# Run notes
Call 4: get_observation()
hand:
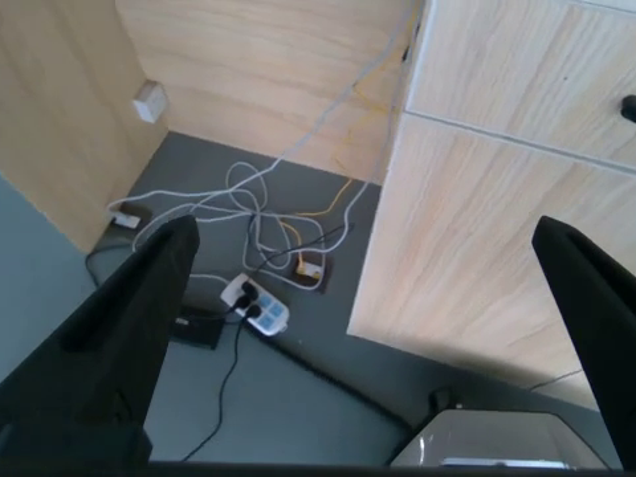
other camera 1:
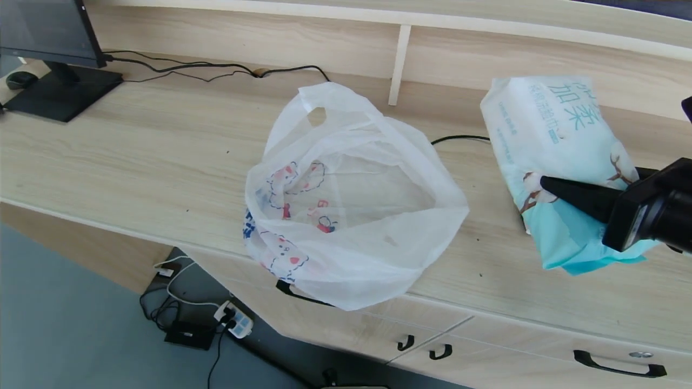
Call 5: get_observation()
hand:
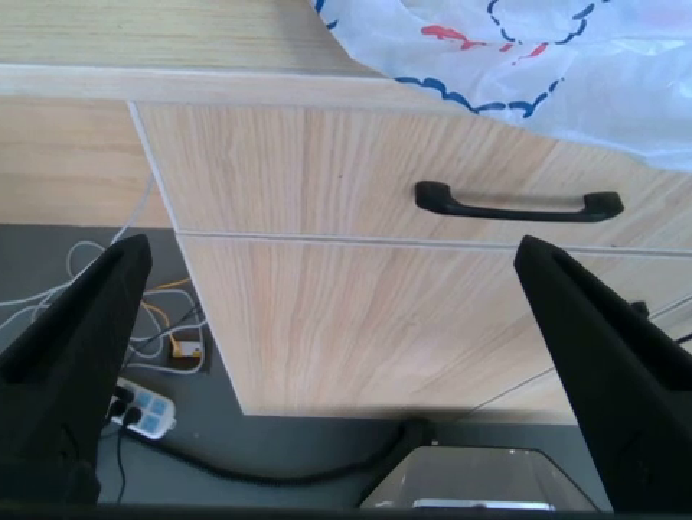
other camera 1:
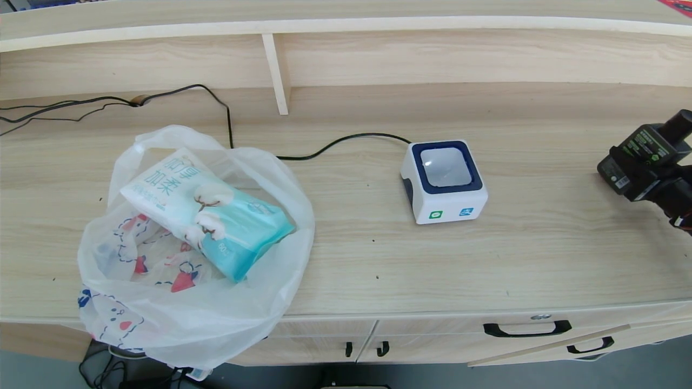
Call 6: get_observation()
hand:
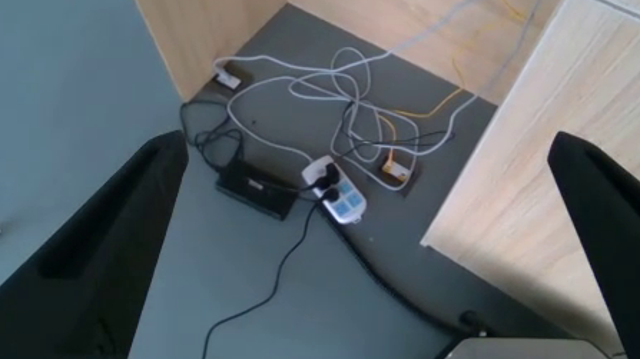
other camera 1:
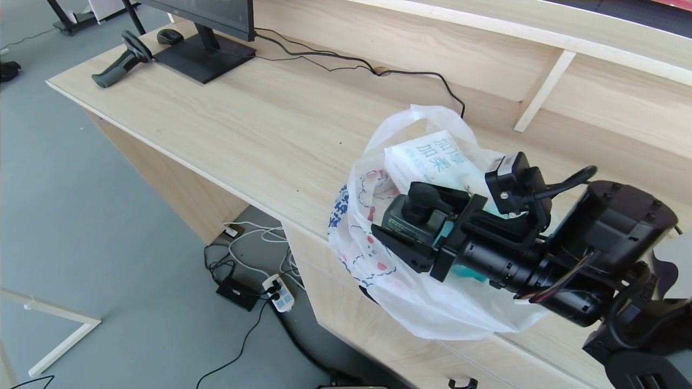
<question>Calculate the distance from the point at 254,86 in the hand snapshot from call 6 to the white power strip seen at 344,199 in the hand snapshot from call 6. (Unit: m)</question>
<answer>0.390</answer>
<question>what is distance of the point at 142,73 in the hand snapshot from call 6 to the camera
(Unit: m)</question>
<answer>1.259</answer>
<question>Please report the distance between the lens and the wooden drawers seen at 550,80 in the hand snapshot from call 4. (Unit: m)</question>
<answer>0.328</answer>
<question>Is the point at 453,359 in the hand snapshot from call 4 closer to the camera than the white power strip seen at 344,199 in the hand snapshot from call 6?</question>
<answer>yes</answer>
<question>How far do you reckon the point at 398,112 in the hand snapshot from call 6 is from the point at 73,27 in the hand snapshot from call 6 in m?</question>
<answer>0.938</answer>
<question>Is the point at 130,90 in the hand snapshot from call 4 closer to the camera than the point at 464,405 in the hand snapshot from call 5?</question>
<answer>no</answer>
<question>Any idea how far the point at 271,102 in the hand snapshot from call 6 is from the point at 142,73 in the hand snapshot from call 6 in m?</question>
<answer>0.361</answer>
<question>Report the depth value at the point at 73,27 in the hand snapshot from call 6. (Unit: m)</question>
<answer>1.334</answer>
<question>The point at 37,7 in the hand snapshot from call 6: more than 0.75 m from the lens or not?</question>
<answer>yes</answer>
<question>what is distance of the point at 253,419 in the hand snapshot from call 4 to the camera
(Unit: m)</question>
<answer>0.944</answer>
